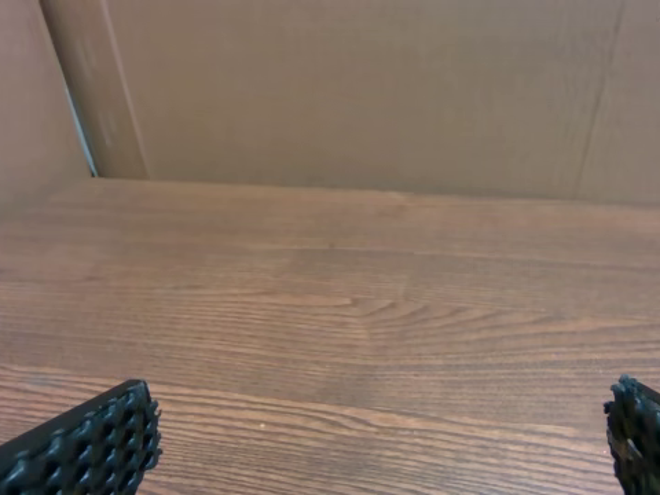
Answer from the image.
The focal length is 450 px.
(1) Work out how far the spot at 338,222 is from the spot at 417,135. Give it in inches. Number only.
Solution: 6.5
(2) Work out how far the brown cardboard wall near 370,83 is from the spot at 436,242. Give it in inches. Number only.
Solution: 9.2
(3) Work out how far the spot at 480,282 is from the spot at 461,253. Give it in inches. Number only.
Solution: 2.2
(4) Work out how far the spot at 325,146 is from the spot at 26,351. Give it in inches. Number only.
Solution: 16.4
